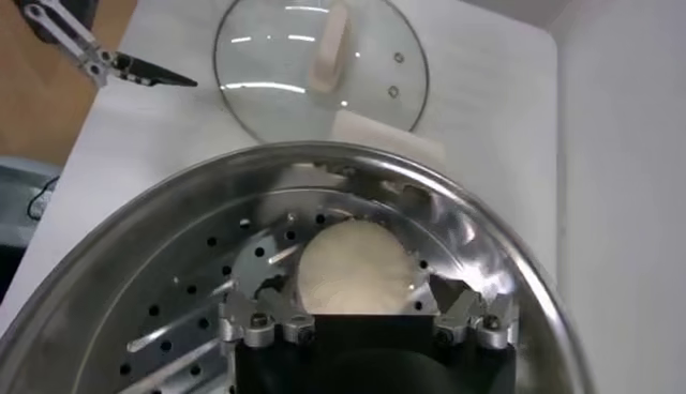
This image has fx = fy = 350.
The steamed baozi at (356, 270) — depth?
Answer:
21.1 centimetres
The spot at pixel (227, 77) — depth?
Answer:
42.9 centimetres
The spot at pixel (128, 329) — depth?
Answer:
21.4 centimetres
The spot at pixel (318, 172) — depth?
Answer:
21.9 centimetres
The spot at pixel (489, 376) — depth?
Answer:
12.8 centimetres
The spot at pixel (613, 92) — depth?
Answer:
44.1 centimetres
